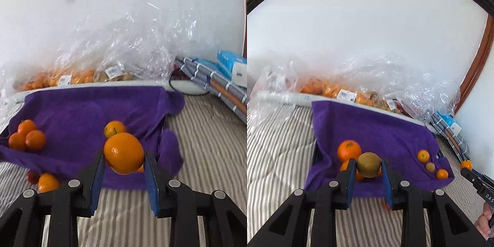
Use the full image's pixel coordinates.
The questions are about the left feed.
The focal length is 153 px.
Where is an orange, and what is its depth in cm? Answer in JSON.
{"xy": [123, 156], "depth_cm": 10.8}
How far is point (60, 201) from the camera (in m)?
0.06
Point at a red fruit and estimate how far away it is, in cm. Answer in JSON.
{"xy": [32, 177], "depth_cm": 18.9}
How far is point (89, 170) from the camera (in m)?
0.09
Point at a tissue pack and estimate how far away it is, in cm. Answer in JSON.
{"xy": [239, 69], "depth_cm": 26.5}
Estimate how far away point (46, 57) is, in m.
0.47
